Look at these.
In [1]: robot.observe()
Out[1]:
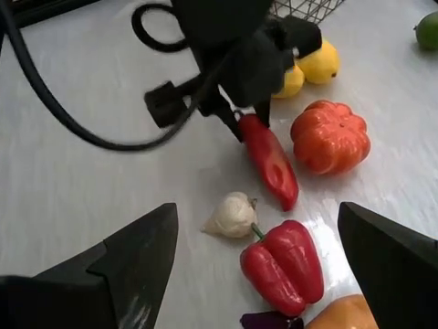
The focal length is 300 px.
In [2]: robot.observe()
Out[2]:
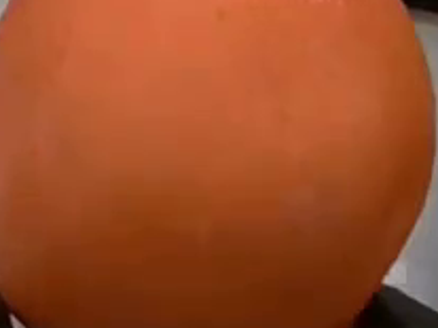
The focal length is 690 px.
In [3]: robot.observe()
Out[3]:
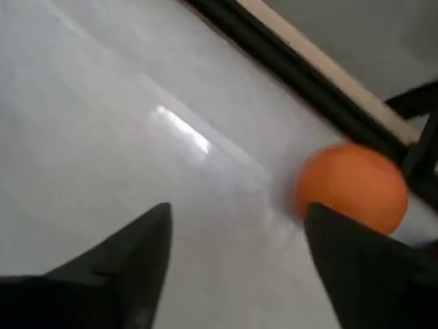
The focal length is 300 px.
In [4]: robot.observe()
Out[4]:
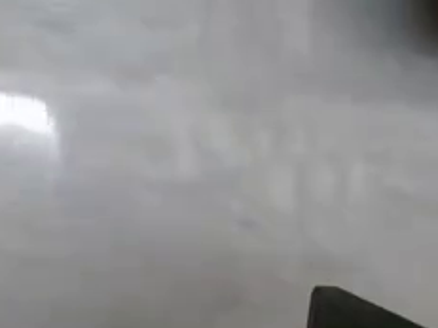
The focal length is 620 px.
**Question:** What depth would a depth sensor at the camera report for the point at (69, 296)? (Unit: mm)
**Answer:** By my estimate, the point at (69, 296) is 219 millimetres from the camera.

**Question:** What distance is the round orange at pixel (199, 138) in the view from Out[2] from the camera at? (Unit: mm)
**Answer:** The camera is separated from the round orange at pixel (199, 138) in the view from Out[2] by 80 millimetres.

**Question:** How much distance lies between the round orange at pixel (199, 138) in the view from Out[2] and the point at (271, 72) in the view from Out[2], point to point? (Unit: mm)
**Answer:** From the round orange at pixel (199, 138) in the view from Out[2] to the point at (271, 72) in the view from Out[2] it is 11 millimetres.

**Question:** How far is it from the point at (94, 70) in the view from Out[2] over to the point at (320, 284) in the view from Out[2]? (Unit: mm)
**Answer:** The point at (94, 70) in the view from Out[2] and the point at (320, 284) in the view from Out[2] are 38 millimetres apart.

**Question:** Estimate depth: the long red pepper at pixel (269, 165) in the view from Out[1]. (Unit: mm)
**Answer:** The camera sees the long red pepper at pixel (269, 165) in the view from Out[1] at a depth of 316 millimetres.

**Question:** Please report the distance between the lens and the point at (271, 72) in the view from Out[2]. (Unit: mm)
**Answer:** From where the picture was taken, the point at (271, 72) in the view from Out[2] is about 82 millimetres away.

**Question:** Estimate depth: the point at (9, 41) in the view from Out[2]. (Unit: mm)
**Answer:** From the lens, the point at (9, 41) in the view from Out[2] is about 87 millimetres away.

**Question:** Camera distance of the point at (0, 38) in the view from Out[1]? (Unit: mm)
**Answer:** The range from the camera to the point at (0, 38) in the view from Out[1] is 623 millimetres.

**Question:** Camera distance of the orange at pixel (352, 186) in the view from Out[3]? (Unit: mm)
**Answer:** The depth at the orange at pixel (352, 186) in the view from Out[3] is 210 millimetres.

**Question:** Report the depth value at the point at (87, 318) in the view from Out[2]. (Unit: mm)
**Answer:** Looking through the camera, the point at (87, 318) in the view from Out[2] is about 85 millimetres away.

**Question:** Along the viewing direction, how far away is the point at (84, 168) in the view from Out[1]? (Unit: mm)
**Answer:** Seen from the camera, the point at (84, 168) in the view from Out[1] lies at a depth of 414 millimetres.

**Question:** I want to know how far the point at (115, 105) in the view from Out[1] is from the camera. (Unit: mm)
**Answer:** The camera is separated from the point at (115, 105) in the view from Out[1] by 464 millimetres.

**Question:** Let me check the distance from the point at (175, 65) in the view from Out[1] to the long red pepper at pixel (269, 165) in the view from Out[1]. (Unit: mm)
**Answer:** Straight-line distance, the point at (175, 65) in the view from Out[1] to the long red pepper at pixel (269, 165) in the view from Out[1]: 264 millimetres.

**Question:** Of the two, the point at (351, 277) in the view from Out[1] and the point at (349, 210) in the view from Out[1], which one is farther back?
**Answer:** Between the point at (351, 277) in the view from Out[1] and the point at (349, 210) in the view from Out[1], the object deeper in the scene is the point at (351, 277) in the view from Out[1].

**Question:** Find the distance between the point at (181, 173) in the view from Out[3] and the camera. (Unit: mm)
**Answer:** From the lens, the point at (181, 173) in the view from Out[3] is about 254 millimetres away.

